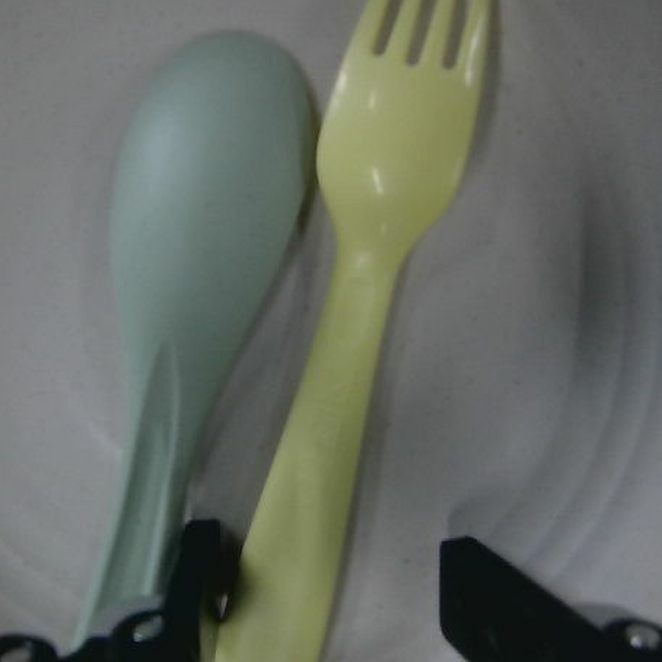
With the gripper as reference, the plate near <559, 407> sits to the right.
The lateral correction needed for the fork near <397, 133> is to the right.
